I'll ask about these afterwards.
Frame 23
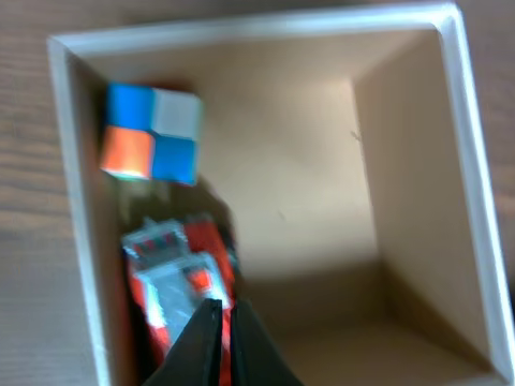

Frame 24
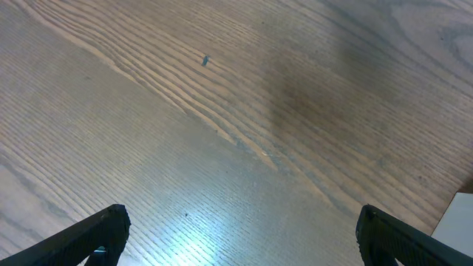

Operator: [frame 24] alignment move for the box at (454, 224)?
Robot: 23.6 centimeters to the right and 13.1 centimeters down.
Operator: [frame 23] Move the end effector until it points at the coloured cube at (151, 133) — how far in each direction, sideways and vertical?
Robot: 3.7 centimeters to the left and 1.7 centimeters up.
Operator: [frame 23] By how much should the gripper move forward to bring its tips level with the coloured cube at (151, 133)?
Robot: Approximately 11.7 centimeters.
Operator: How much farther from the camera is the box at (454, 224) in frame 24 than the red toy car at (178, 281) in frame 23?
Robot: 9.4 centimeters.
